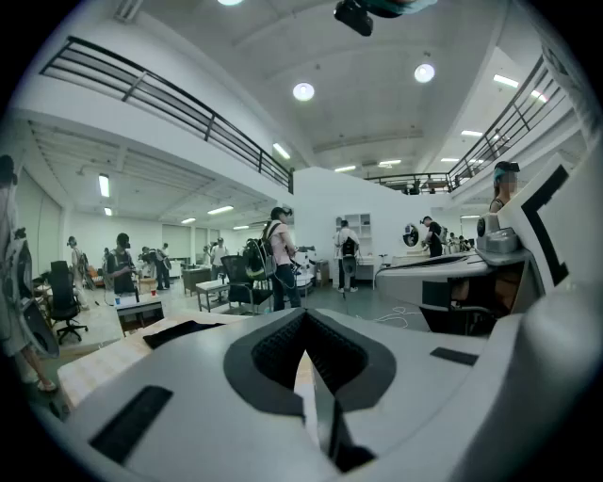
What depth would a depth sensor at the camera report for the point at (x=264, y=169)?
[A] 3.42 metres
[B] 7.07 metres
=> A
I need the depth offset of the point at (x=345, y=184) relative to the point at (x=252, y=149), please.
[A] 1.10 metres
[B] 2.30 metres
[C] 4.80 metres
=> A
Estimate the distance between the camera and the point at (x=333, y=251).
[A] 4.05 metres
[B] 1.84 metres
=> A
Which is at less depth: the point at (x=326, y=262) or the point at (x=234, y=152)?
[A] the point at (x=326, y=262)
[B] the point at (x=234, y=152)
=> B
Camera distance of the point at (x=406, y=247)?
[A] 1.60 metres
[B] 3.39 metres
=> B
